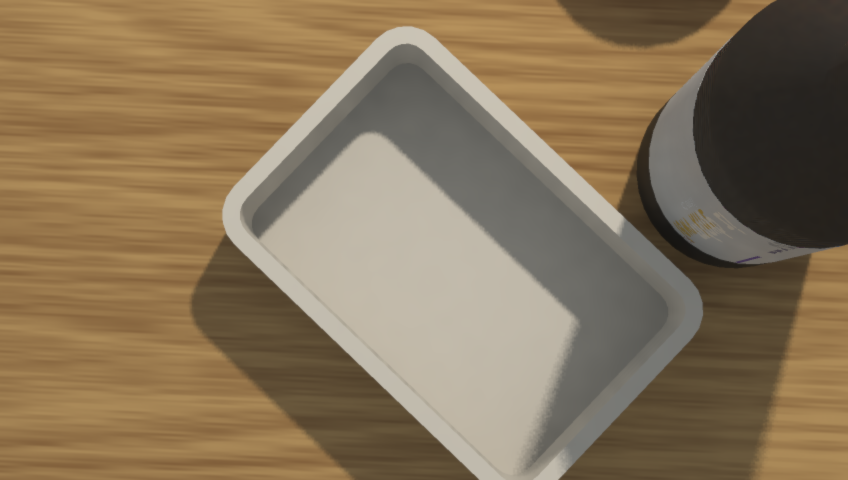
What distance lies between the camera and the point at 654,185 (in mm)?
669

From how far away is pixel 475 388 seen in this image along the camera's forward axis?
2.322ft

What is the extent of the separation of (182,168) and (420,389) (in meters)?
0.128

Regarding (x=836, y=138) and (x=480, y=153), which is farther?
(x=480, y=153)

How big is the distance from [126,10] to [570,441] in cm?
24.5

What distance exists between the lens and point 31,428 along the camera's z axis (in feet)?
2.329

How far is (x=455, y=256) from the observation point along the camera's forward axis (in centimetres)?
71.1

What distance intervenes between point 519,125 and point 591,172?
6.0cm

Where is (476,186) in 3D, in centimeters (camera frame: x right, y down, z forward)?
(2.1, -2.1, 71.2)

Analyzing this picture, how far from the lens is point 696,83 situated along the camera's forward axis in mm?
581

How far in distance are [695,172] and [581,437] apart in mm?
129

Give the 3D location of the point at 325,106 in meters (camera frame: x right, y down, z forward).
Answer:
(-0.036, -0.049, 0.667)

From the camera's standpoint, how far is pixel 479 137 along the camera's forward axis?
0.713 meters

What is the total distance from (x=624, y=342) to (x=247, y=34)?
7.55 inches

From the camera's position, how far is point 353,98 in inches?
27.21

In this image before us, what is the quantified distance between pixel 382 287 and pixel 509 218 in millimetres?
57

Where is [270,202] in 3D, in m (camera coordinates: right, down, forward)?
(-0.060, -0.015, 0.712)

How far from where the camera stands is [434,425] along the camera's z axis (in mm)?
661

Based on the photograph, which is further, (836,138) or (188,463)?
(188,463)

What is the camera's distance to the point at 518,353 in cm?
70.9
